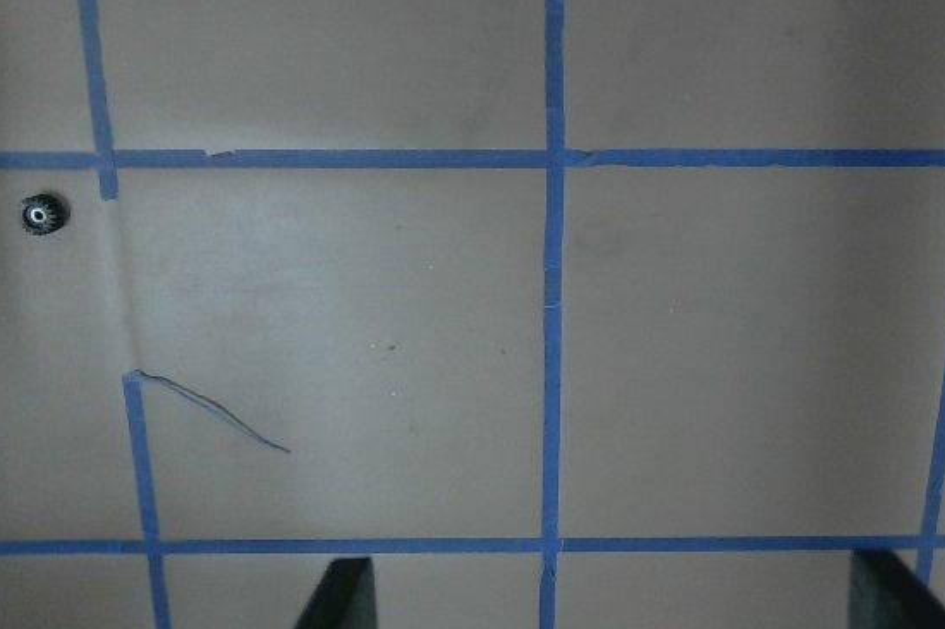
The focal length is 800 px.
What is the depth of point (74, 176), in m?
0.44
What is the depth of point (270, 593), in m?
0.50
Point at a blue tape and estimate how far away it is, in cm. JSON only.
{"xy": [95, 79], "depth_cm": 42.5}
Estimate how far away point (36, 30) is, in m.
0.42
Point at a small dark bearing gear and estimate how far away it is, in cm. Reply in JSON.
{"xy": [42, 212], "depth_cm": 43.5}
